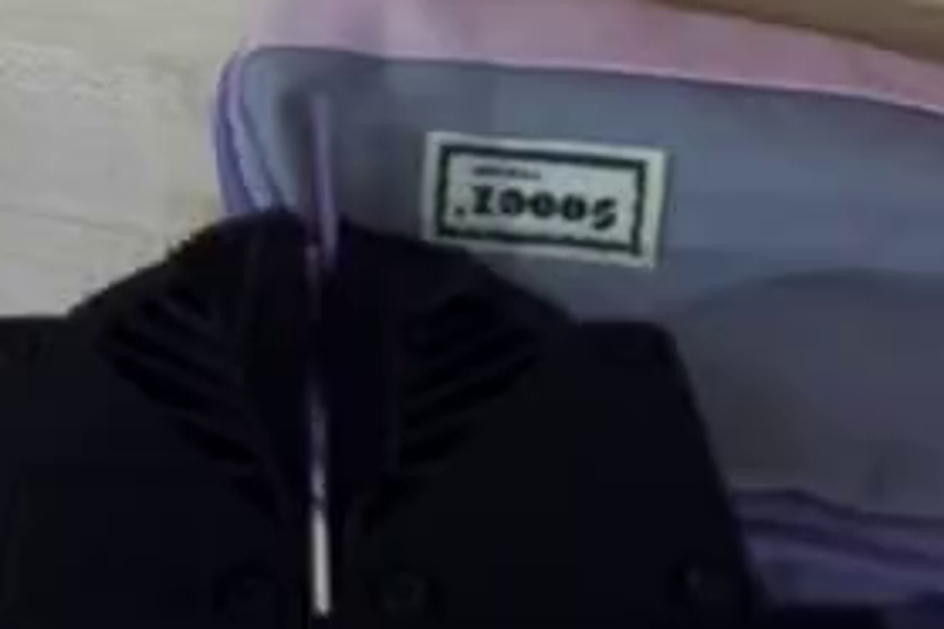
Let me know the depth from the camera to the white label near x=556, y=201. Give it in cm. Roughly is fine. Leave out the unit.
21
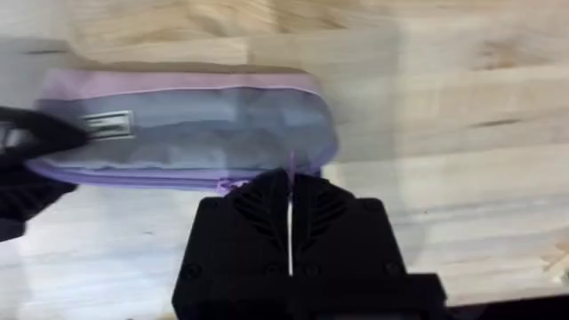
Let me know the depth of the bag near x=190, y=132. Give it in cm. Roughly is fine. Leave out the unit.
23
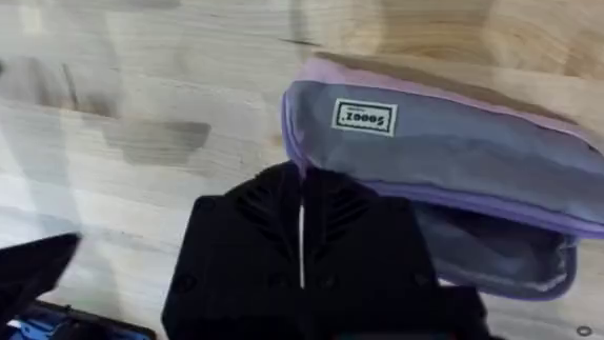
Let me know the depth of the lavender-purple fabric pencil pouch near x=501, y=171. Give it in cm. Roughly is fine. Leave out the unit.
22
